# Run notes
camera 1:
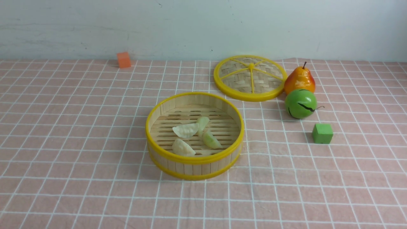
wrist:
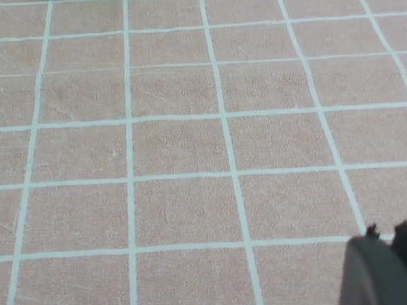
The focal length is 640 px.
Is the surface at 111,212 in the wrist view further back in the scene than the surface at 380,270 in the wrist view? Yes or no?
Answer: Yes.
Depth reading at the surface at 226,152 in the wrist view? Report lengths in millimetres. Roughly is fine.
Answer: 320
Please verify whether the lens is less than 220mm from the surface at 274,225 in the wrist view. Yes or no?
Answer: No.
